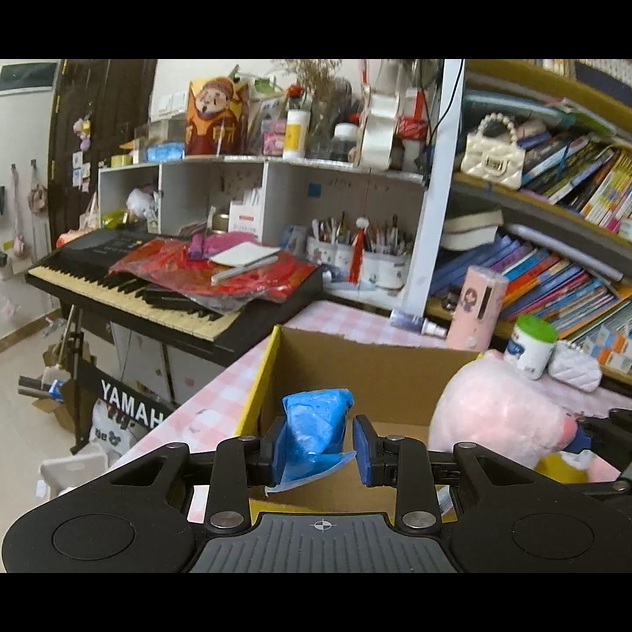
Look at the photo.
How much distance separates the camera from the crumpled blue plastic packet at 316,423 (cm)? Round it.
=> 13 centimeters.
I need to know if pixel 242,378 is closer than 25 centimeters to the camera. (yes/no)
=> No.
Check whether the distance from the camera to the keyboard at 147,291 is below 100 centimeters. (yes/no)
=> Yes.
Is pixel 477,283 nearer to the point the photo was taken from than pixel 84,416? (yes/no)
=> Yes.
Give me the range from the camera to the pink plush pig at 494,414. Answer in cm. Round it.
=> 14 centimeters.
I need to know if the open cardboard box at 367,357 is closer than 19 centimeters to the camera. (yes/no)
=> No.
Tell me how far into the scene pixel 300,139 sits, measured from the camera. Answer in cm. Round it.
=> 71 centimeters.
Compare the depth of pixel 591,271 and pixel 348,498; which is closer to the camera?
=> Pixel 348,498.
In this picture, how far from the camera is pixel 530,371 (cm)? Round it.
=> 51 centimeters.
